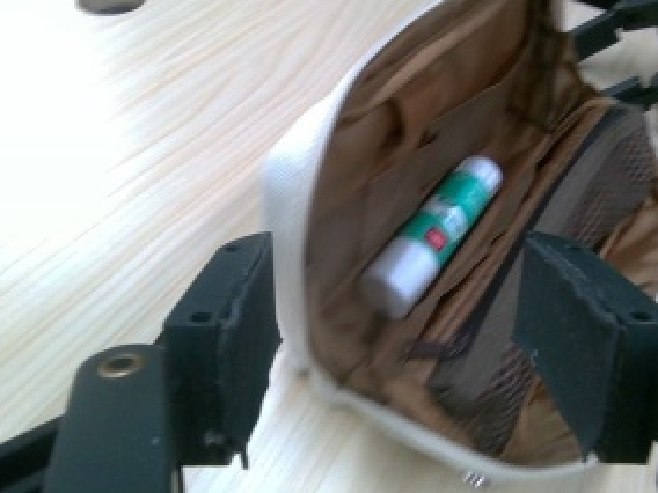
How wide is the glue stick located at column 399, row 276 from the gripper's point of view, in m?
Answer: 0.023 metres
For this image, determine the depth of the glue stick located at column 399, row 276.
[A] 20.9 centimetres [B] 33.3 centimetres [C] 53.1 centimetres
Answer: A
